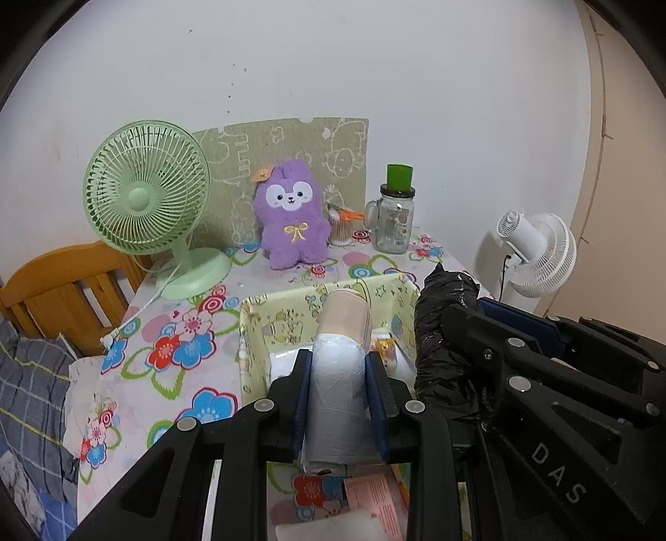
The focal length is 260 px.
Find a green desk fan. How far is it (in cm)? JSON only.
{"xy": [146, 184], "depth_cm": 25.2}
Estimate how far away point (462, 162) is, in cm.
57.9
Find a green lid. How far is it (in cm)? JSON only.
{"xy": [398, 175], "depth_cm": 44.5}
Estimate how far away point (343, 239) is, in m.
0.558
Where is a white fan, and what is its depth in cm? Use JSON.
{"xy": [542, 241], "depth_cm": 56.6}
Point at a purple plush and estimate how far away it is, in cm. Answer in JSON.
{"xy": [287, 202], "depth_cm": 45.4}
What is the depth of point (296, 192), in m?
0.461
